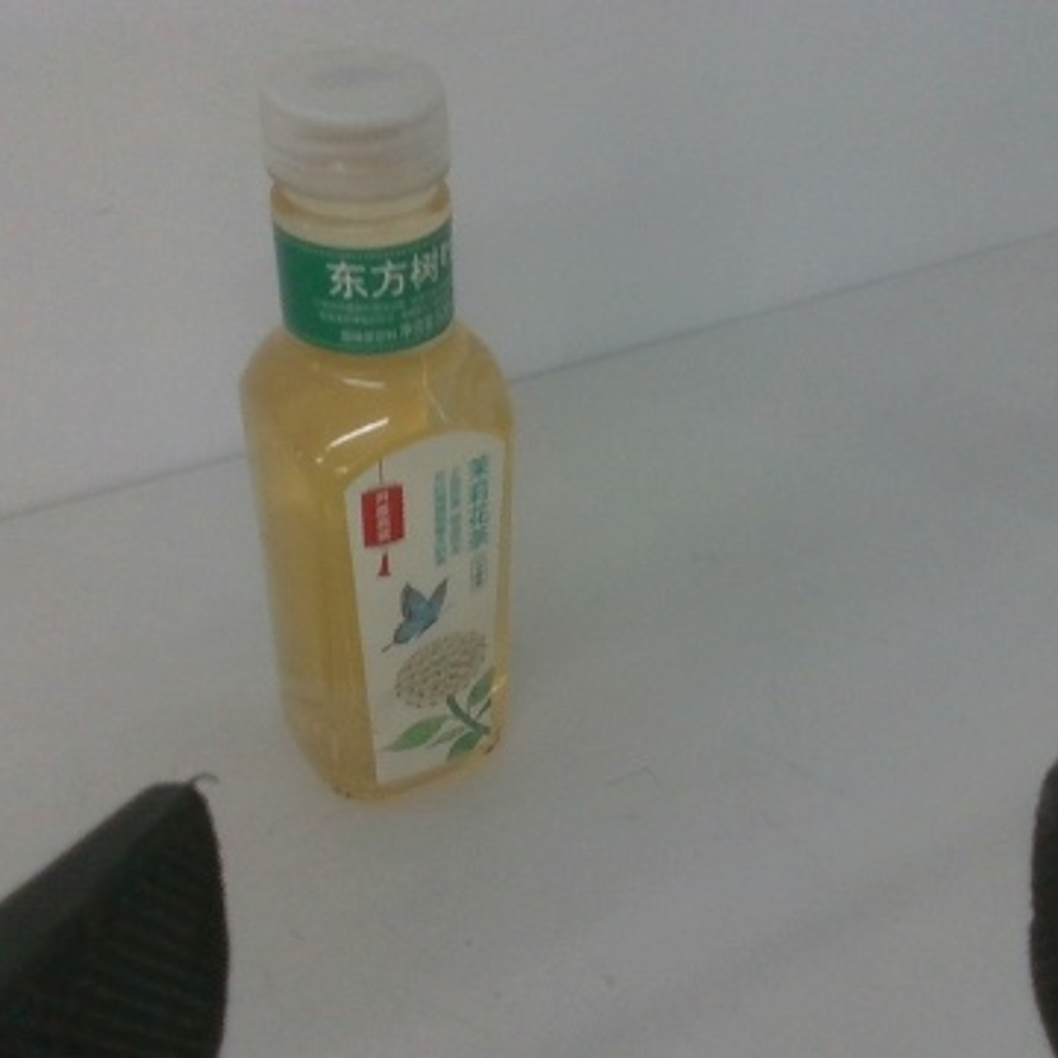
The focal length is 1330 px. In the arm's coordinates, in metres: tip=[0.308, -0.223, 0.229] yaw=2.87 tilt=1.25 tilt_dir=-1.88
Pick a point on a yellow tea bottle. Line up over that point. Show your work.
Yellow tea bottle: at (383, 474)
Spot straight below the gripper: below the image
Offset right in the image ≈ -0.041 m
Offset up in the image ≈ 0.183 m
Image right, in the arm's axes = (cos(yaw), sin(yaw)) = (cos(2.87), sin(2.87)) = (-0.963, 0.268)
Image up, in the arm's axes = (-sin(yaw), cos(yaw)) = (-0.268, -0.963)
Move = offset right × image right + offset up × image up = -0.041 × (-0.963, 0.268) + 0.183 × (-0.268, -0.963) = (-0.010, -0.187) m
Target = tip + move = (0.308, -0.223) + (-0.010, -0.187) = (0.298, -0.410) m
Distance to move = √((-0.010)² + (-0.187)²) = 0.187 m
Lined up before moving (within 0.02 m)? 0.187 ≥ 0.02, so no
